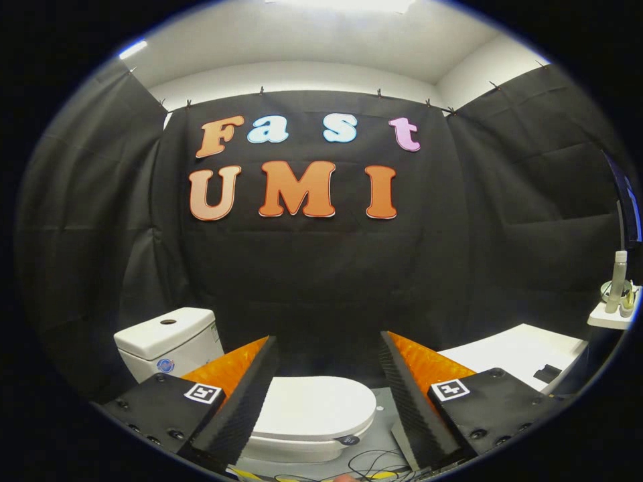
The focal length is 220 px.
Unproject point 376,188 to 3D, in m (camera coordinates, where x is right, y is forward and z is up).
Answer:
(0.295, 1.131, 0.328)

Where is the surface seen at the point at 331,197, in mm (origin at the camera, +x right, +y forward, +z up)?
(51, 1096, 252)

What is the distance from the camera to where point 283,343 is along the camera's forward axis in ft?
3.35

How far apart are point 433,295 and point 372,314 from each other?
15.28 inches

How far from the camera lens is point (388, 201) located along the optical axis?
113.3 centimetres

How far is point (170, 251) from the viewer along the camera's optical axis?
106.3 centimetres

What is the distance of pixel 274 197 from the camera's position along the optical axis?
1.06m

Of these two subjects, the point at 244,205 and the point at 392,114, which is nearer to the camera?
the point at 244,205

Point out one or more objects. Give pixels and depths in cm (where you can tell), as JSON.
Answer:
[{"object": "small white shelf", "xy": [607, 318]}, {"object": "tall pale bottle", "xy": [617, 281]}, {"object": "white ceramic cistern", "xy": [168, 343], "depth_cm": 34.1}]

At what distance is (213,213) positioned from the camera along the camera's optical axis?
1050 millimetres

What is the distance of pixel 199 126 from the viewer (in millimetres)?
1083

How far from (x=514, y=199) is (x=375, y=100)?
1.22 metres

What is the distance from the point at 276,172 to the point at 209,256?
0.61 m

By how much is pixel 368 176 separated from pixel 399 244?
1.489 ft

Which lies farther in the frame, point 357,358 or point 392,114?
point 392,114

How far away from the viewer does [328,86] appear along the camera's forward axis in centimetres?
121.5

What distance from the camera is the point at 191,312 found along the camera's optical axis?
1.823ft
